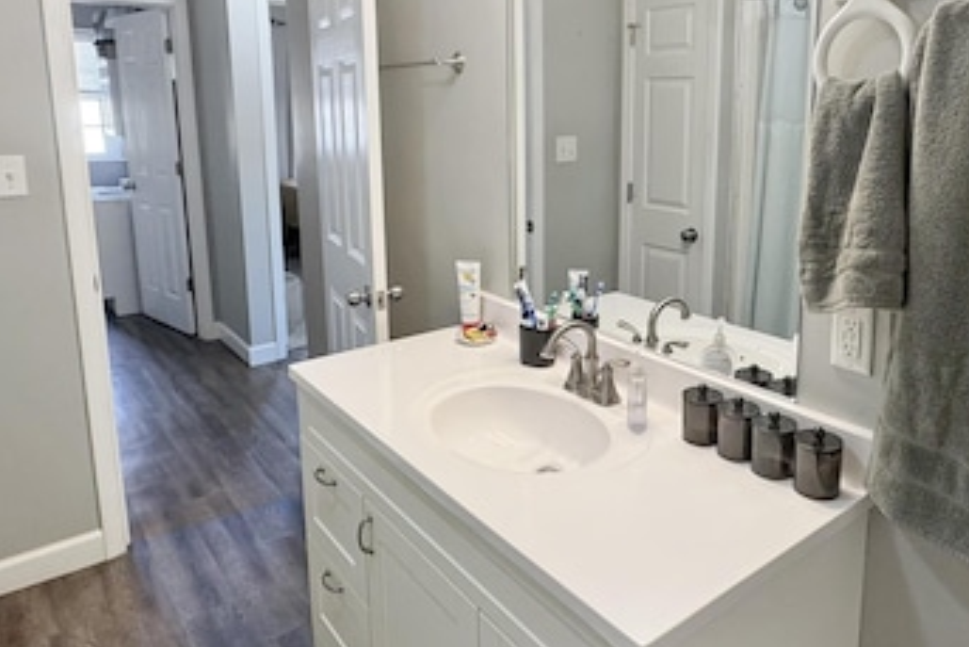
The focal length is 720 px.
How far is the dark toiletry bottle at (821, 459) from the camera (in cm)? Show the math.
Opposite edges: (819, 426), (815, 500)
Actual size: about 11.8 cm
Size in the image = sqrt((819 - 815)^2 + (500 - 426)^2) = 74 px
Depth = focal length * actual size / size in the image = 720 * 11.8 / 74 = 114.8 cm
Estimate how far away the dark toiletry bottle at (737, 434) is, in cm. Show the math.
Opposite edges: (740, 396), (729, 461)
Actual size: about 11.5 cm
Size in the image = sqrt((740 - 729)^2 + (461 - 396)^2) = 66 px
Depth = focal length * actual size / size in the image = 720 * 11.5 / 66 = 125.5 cm
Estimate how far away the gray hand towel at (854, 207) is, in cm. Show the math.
Opposite edges: (856, 80), (853, 309)
Actual size: about 33.0 cm
Size in the image = sqrt((856 - 853)^2 + (309 - 80)^2) = 229 px
Depth = focal length * actual size / size in the image = 720 * 33.0 / 229 = 103.8 cm
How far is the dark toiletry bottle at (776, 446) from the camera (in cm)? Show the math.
Opposite edges: (775, 411), (769, 480)
Actual size: about 11.5 cm
Size in the image = sqrt((775 - 769)^2 + (480 - 411)^2) = 69 px
Depth = focal length * actual size / size in the image = 720 * 11.5 / 69 = 120.0 cm
